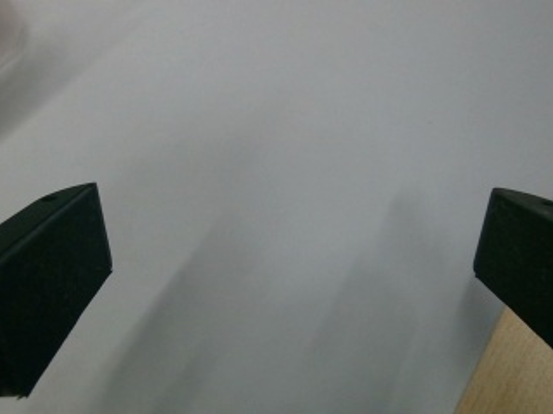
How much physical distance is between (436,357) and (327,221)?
51 mm

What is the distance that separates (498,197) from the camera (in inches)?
3.21

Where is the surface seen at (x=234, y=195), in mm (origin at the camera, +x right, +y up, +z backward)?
(-15, 4, -132)

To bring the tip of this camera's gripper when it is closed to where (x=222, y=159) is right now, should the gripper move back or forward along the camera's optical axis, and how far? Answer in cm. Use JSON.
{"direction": "forward", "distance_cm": 2.7}

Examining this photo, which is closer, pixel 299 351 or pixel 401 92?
pixel 299 351

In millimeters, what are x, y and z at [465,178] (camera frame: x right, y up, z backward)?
(67, 10, -134)

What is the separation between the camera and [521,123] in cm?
14.4

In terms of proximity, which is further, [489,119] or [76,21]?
[76,21]

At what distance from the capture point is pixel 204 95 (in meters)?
0.15

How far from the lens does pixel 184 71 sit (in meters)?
0.16

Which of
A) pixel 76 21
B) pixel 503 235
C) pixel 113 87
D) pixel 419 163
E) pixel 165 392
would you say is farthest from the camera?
pixel 76 21

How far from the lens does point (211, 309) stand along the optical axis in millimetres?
114

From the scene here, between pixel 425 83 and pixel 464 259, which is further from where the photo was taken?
pixel 425 83

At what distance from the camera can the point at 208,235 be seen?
126 millimetres

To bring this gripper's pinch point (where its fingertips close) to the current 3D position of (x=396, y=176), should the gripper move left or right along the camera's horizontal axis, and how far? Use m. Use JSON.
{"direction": "right", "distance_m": 0.036}

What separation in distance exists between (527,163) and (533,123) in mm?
19

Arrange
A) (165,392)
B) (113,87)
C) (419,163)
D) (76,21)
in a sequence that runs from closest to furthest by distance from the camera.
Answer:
1. (165,392)
2. (419,163)
3. (113,87)
4. (76,21)

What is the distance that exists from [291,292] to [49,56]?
155 millimetres

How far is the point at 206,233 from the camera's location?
0.413 ft

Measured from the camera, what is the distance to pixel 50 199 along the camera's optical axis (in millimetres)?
81

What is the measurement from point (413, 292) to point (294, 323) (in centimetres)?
3.8

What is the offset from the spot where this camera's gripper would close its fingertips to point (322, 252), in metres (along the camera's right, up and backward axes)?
(0.008, -0.008, -0.009)

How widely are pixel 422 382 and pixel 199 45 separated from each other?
6.19 inches

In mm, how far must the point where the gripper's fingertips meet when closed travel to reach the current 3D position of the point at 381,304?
34

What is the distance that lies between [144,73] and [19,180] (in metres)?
0.07

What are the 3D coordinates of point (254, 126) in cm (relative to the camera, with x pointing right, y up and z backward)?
(-0.9, 3.1, -14.6)

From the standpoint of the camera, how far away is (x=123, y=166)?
13.9 cm
